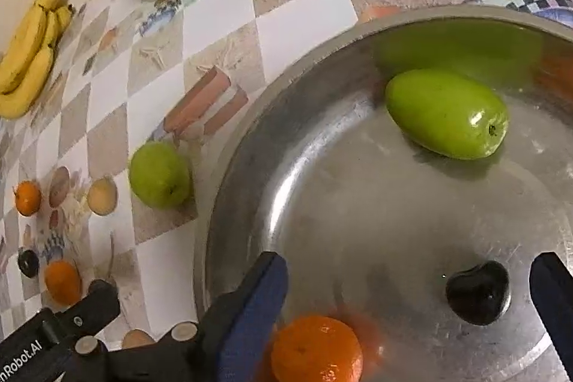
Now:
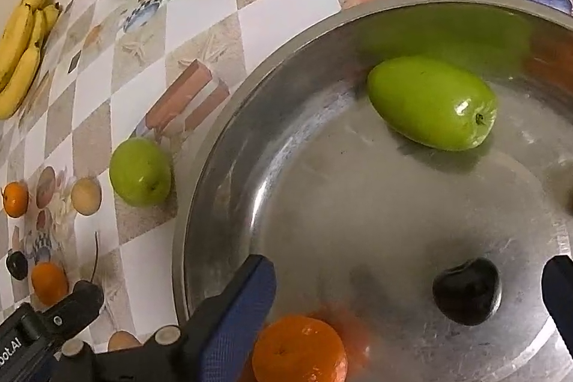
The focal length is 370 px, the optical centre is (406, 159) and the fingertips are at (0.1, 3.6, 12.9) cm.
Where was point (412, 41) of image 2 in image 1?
[427, 54]
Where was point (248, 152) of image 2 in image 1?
[268, 159]
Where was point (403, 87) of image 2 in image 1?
[419, 98]
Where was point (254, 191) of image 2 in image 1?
[274, 195]
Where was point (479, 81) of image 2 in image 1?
[491, 93]
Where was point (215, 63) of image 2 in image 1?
[233, 70]
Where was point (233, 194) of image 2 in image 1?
[253, 199]
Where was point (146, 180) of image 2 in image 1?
[166, 183]
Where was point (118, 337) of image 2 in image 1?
[132, 335]
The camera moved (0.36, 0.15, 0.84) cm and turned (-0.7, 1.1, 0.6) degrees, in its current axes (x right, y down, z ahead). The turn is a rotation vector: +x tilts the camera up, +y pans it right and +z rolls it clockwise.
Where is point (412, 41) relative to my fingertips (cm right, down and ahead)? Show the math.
In image 1: (427, 54)
Lens distortion: small
Corrected for the turn = (427, 54) rotated by (0.7, -1.1, -0.6) degrees = (419, 49)
Parallax in y = 49 - 41 = 8 px, too small to triangulate
Depth by eye ≈ 16.7 cm
Right of the camera ≈ 0.3 cm
Down from the camera ≈ -5.6 cm
Offset = (right, down, depth) - fingertips = (0.3, -5.6, 16.7) - (0.1, 3.6, 12.9) = (0.2, -9.2, 3.8) cm
Would closing now pinch that exact spot? no
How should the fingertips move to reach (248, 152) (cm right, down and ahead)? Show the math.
In image 1: (268, 159)
Lens distortion: too large to triangulate
Depth by eye ≈ 16.6 cm
Right of the camera ≈ -7.6 cm
Down from the camera ≈ -0.3 cm
Offset = (right, down, depth) - fingertips = (-7.6, -0.3, 16.6) - (0.1, 3.6, 12.9) = (-7.7, -3.9, 3.7) cm
Would closing now pinch that exact spot? no
